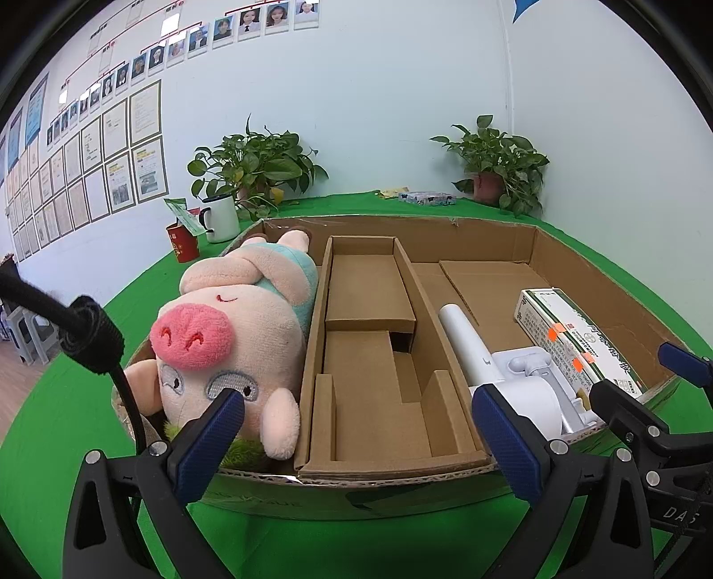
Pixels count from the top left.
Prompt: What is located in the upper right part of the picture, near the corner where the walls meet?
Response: It is a leafy green potted plant.

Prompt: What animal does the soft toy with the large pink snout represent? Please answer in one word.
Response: Pig

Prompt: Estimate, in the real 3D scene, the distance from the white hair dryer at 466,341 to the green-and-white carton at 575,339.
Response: 10.6 centimetres

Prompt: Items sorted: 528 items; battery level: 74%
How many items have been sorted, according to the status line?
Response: 528 items

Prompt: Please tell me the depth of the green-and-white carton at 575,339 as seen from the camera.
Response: 17.6 centimetres

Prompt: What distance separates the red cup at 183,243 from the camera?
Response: 46.1 centimetres

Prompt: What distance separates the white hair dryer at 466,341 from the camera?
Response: 18.8 centimetres

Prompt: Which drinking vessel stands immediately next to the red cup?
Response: A white mug stands next to the red cup.

